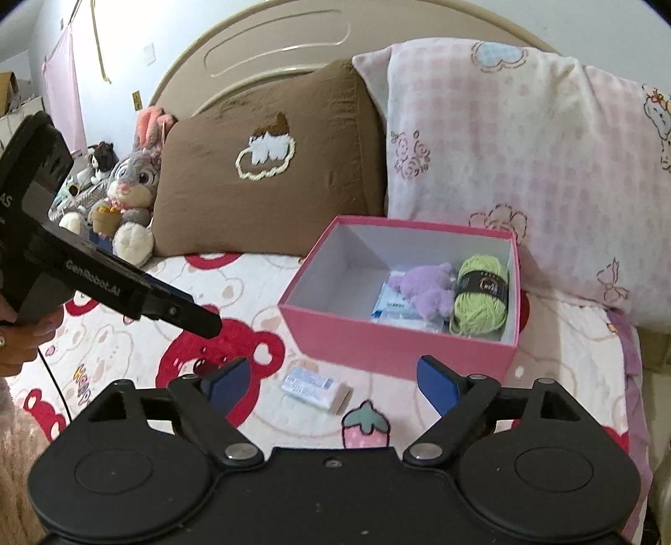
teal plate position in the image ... Not in frame
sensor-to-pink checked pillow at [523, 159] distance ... 13.6 in
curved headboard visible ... 1
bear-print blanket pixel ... [234, 347]
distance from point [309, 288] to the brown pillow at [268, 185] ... 9.1 in
